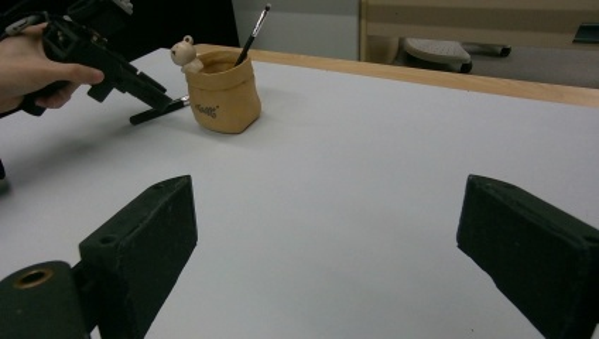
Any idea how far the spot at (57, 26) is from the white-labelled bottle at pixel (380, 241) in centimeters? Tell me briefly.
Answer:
I can't see the white-labelled bottle here.
